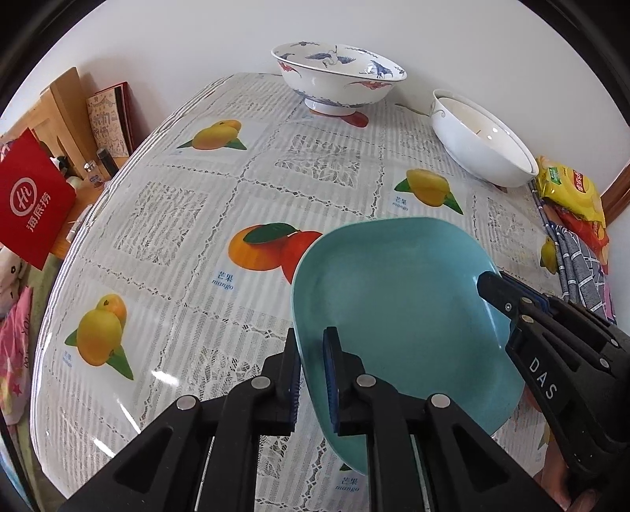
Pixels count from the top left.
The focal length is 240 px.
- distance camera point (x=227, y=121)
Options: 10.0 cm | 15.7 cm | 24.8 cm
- 24.8 cm
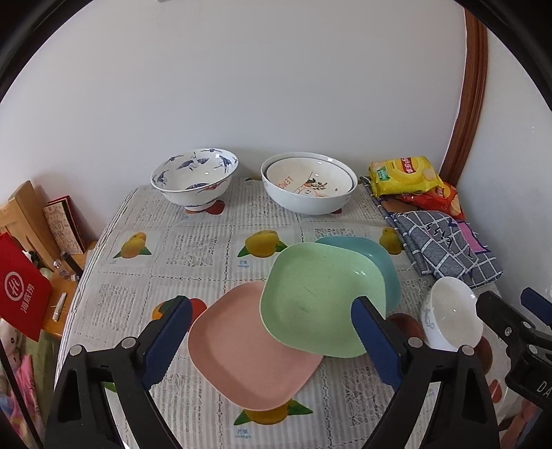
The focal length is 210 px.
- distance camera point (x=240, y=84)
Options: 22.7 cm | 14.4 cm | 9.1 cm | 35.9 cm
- 35.9 cm
